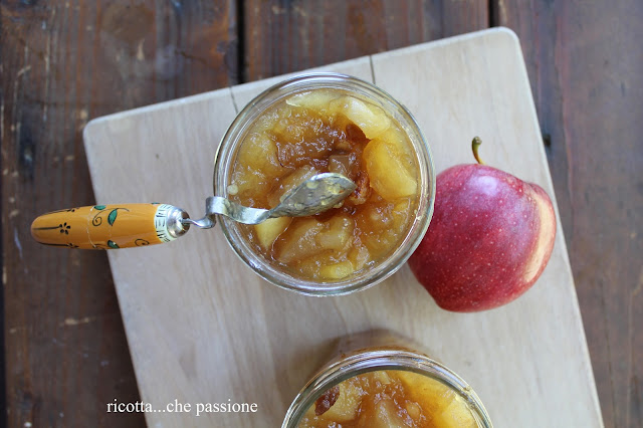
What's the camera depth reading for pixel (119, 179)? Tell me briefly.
About 16.5 inches from the camera.
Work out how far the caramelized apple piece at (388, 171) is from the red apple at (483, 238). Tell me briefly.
Approximately 2.6 inches.
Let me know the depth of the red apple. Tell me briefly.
Close to 14.9 inches.
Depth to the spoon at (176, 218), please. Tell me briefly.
The spoon at (176, 218) sits about 13.5 inches away.
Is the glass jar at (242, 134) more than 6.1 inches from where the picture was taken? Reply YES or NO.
YES
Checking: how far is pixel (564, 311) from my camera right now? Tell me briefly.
It's about 16.4 inches away.
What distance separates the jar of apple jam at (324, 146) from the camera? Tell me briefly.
13.9 inches or so.
